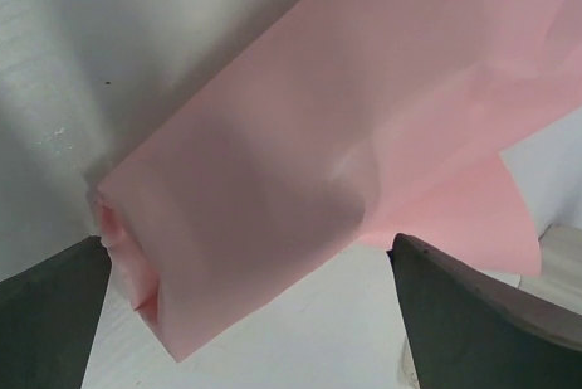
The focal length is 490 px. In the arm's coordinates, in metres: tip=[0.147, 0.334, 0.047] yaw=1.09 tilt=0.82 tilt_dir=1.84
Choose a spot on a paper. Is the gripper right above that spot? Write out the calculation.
Paper: pixel (497, 8)
Going straight down, the gripper lands at: (249, 245)
Gap right in the image ~ 0.076 m
Gap up in the image ~ 0.068 m
Image right, in the arm's axes = (cos(yaw), sin(yaw)) = (cos(1.09), sin(1.09)) = (0.462, 0.887)
Image up, in the arm's axes = (-sin(yaw), cos(yaw)) = (-0.887, 0.462)
Move = gap right * image right + gap up * image up = 0.076 * (0.462, 0.887) + 0.068 * (-0.887, 0.462) = (-0.025, 0.099) m
New position = tip + move = (0.147, 0.334) + (-0.025, 0.099) = (0.122, 0.433) m
Distance to move = sqrt((-0.025)**2 + 0.099**2) = 0.102 m
Lined up (within 0.02 m)? 0.102 >= 0.02, so no
